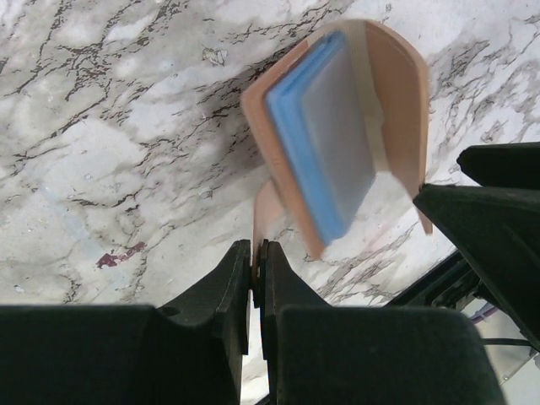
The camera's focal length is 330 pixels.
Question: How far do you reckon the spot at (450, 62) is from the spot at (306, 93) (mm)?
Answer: 147mm

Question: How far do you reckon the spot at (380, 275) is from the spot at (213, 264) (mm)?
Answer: 172mm

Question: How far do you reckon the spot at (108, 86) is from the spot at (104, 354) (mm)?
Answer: 135mm

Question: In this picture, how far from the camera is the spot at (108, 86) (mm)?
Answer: 137mm

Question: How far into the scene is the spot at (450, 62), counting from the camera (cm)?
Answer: 22.9cm

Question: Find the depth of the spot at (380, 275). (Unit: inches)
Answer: 12.0in

